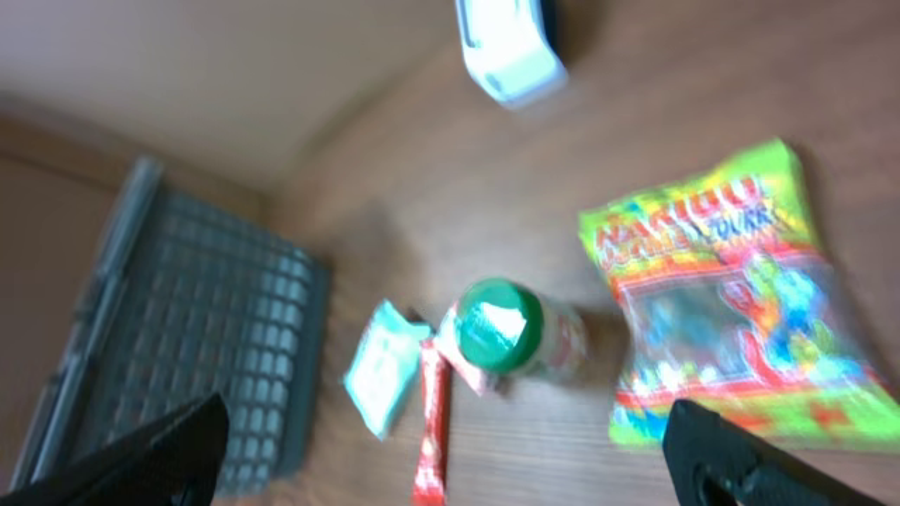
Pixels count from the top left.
From the camera's view, would pushing the packet at column 701, row 246 on its left side make it slide toward the bottle at column 521, row 331?
(A) no
(B) yes
(A)

For the shortest reach from an image edge to the packet at column 701, row 246, should the arm enter from the left or right edge?
(A) left
(B) right
(B)

